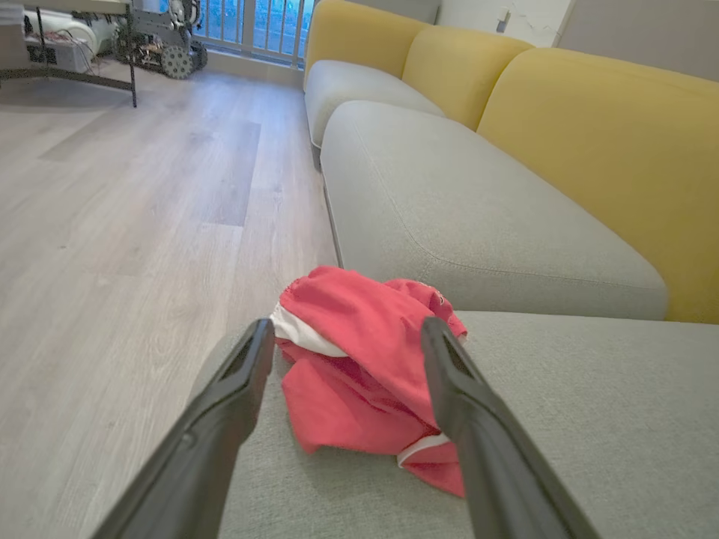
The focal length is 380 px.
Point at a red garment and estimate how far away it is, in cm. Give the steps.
Location: (356, 395)
Edge pixels: (369, 451), (373, 281)
Size in pixels = sqrt((373 - 369)^2 + (451 - 281)^2) = 170 px
Real size ≈ 11.1 cm
Distance = focal length * real size / size in pixels = 380 * 11.1 / 170 = 24.8 cm
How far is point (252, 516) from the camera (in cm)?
23.3
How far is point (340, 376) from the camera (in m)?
0.25
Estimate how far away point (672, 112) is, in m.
0.77
